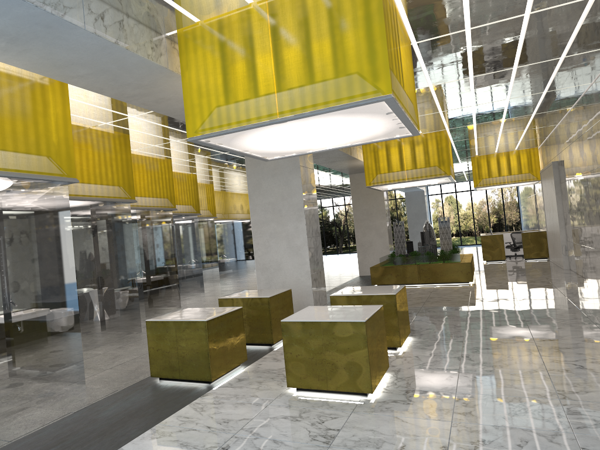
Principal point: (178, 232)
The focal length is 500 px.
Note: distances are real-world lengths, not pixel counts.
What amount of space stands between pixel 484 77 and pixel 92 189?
1021 cm

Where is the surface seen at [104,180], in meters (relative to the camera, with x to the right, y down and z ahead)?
(-2.03, -1.43, 13.79)

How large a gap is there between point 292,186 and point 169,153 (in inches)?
237

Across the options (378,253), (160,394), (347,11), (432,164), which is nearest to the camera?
(347,11)

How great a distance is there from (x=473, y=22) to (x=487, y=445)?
7.07m

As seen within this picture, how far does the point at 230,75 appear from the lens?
298 inches

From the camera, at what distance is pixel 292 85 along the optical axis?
23.2ft

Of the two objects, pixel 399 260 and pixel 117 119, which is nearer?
pixel 117 119

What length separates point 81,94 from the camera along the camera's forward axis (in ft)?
35.4

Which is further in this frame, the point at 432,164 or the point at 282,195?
the point at 432,164

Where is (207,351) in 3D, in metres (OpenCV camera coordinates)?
(0.49, 2.04, 8.61)

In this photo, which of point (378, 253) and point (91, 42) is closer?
point (91, 42)

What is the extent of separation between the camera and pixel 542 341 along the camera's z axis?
9634 mm

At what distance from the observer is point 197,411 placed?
7418mm

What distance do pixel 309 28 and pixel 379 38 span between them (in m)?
0.96

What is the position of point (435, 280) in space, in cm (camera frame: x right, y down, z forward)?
(1002, 187, 1953)

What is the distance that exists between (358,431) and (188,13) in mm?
6261

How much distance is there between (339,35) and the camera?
674 cm

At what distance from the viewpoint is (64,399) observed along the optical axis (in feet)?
28.4

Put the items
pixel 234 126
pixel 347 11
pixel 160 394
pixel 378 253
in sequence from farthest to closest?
pixel 378 253, pixel 160 394, pixel 234 126, pixel 347 11

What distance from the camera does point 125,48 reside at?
23.6 feet

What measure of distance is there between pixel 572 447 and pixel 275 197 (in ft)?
31.7

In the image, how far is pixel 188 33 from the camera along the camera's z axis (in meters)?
7.94
